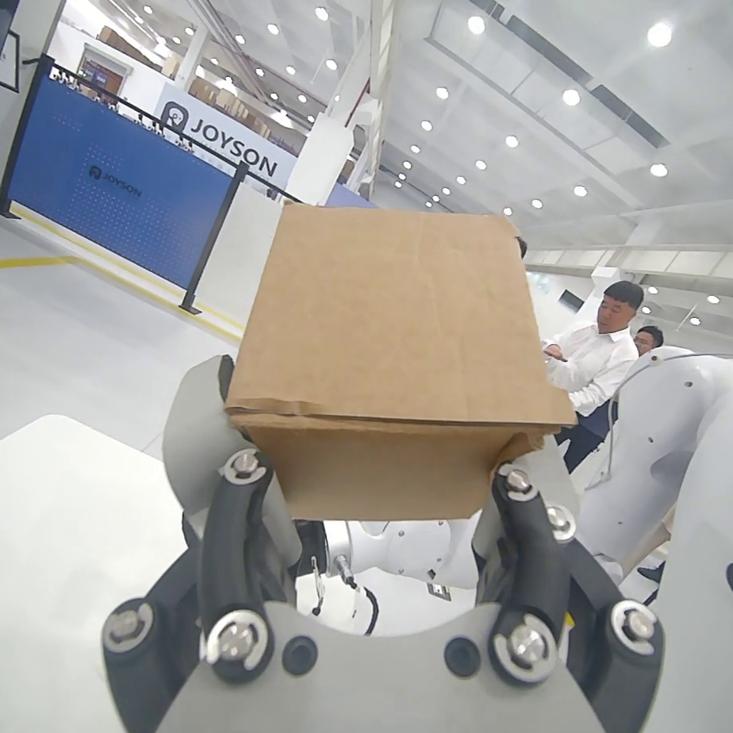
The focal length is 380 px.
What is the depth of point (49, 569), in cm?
41.7
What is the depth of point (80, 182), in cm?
261.9
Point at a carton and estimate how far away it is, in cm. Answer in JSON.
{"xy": [393, 337], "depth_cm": 9.8}
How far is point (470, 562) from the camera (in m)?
0.418
